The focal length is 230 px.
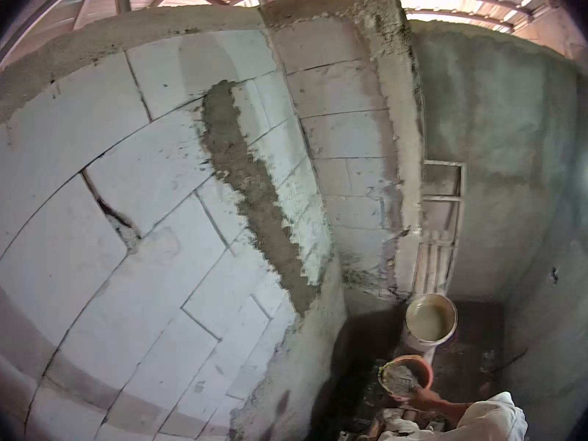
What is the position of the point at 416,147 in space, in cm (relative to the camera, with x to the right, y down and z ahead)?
(46.5, -28.2, 73.9)

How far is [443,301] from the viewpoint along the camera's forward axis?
99.3 centimetres

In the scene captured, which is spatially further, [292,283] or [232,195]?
[292,283]

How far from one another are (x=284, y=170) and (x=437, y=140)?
1.57 metres

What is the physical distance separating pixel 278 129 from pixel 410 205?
655mm

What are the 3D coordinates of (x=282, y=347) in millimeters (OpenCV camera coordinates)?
(-55, 594, 941)

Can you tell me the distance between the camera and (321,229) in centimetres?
121.8

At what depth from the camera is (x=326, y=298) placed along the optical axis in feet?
4.44

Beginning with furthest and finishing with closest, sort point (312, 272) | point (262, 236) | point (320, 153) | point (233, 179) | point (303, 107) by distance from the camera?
point (312, 272) > point (320, 153) > point (303, 107) > point (262, 236) > point (233, 179)

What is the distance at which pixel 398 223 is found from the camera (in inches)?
40.57

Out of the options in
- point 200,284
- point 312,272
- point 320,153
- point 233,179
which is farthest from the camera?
point 312,272

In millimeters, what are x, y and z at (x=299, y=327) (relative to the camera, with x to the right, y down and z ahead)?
(29, 548, 1066)

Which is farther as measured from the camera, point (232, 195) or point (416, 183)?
point (416, 183)

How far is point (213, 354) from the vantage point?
1.950ft

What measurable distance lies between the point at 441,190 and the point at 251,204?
1.84 metres

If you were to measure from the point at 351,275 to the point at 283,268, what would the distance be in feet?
2.42

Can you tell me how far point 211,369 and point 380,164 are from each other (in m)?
1.01

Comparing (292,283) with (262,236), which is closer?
(262,236)

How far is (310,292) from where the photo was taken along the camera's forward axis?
1.17 metres

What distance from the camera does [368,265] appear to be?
1348mm

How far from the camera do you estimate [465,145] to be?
1478 millimetres

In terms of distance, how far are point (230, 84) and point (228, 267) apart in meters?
0.55

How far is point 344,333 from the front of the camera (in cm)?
266.3
